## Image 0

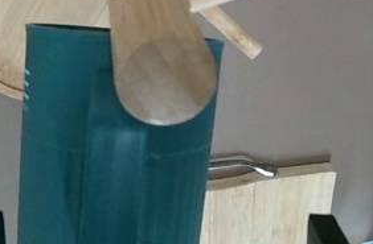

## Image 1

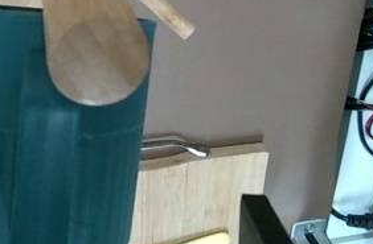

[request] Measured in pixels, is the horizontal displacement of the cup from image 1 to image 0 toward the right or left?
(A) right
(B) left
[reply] A
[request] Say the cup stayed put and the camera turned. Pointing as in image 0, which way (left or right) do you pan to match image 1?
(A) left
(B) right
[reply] B
